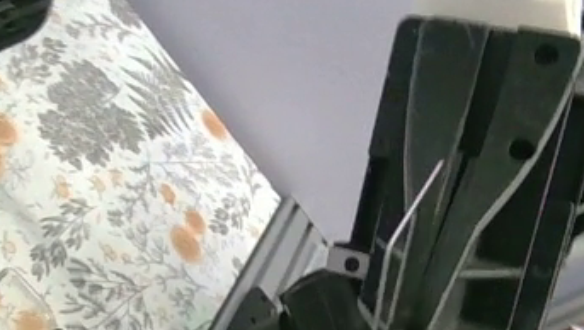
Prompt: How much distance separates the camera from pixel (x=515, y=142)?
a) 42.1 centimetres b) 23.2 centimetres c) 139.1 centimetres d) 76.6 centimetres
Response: b)

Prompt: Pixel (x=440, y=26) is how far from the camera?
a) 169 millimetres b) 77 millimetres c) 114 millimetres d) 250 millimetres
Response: d)

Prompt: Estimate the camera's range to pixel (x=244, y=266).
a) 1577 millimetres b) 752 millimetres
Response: b)

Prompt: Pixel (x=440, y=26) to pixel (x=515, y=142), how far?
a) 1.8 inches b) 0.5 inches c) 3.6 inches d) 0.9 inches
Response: a)

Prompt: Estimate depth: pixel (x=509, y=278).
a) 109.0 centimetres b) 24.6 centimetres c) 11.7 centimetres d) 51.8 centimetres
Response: b)

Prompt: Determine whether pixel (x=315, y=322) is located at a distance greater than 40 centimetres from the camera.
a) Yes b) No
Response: a)

